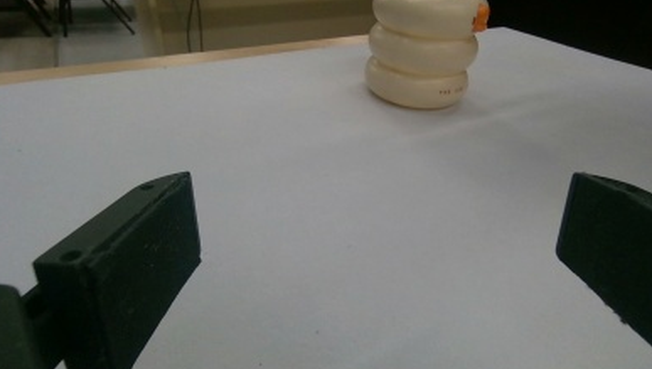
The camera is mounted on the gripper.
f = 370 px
How far back from pixel (379,216) is pixel (42,10) along the optical axis?
Roughly 269.8 centimeters.
Note to self: check how much farther pixel (393,16) is from the camera than pixel (480,245).
The gap is 10.1 centimeters.
Guess how far pixel (51,27) is from the lens.
Somewhere near 281.9 centimeters.
